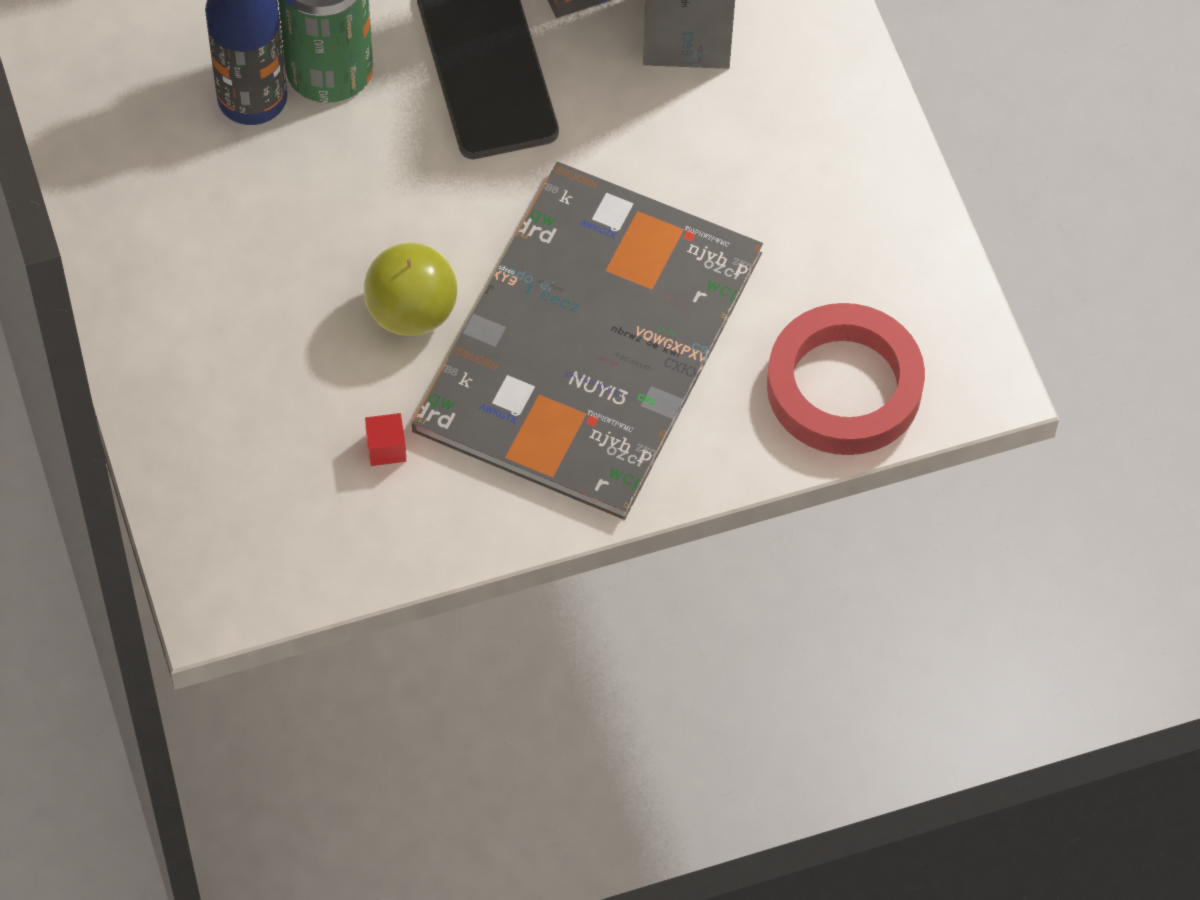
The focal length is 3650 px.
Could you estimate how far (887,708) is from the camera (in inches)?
125.05

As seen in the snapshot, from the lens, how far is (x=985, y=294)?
2.662 meters

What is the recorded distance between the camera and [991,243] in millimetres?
3404

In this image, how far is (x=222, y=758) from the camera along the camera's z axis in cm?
314.4

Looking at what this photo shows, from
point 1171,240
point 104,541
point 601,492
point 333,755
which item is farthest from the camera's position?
point 1171,240

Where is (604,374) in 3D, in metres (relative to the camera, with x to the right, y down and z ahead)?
(0.003, -0.054, 2.609)

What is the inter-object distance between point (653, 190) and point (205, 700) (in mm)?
730

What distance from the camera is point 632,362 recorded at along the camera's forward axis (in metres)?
2.614

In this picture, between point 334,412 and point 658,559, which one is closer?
point 334,412

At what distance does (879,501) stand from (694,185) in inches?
25.39

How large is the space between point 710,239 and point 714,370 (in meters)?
0.103

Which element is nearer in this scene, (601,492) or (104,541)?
(104,541)

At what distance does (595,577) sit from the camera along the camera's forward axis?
323.2cm

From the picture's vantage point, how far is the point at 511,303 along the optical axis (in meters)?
2.636

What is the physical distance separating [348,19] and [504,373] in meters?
0.283

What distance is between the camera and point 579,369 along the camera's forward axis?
8.565 ft

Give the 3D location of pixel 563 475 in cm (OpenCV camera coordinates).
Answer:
(-2.6, 1.8, 257.0)
